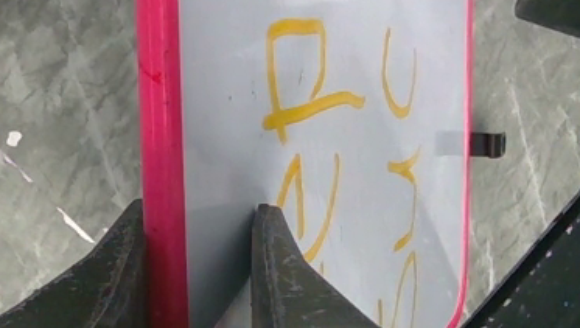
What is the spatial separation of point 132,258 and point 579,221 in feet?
1.26

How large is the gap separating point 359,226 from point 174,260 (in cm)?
10.4

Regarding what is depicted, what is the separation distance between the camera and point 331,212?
0.622 feet

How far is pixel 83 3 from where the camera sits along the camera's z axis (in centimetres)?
29.8

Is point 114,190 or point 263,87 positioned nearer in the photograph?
point 263,87

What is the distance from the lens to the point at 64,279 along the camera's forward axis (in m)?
0.10

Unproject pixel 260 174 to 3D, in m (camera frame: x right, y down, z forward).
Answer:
(-0.007, 0.002, 0.148)

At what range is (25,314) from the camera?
84mm

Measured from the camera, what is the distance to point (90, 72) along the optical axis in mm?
303

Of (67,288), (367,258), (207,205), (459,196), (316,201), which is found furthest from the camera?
(459,196)

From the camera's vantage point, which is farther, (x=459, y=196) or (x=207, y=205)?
(x=459, y=196)

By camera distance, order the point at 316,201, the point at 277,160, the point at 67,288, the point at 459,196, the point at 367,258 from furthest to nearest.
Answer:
the point at 459,196 > the point at 367,258 > the point at 316,201 > the point at 277,160 > the point at 67,288

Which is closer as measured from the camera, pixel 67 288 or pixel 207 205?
pixel 67 288

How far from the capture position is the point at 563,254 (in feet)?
1.41

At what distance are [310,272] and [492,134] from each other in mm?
299

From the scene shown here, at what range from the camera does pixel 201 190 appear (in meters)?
0.13

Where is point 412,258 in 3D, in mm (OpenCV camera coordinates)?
(48, 38, 274)

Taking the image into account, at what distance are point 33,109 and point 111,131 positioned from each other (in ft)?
0.12

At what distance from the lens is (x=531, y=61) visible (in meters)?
0.41

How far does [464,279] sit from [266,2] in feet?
0.88

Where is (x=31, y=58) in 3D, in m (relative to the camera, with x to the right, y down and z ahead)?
(-0.116, -0.048, 0.292)

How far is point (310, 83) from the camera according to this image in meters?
0.17

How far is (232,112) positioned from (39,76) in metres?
0.19
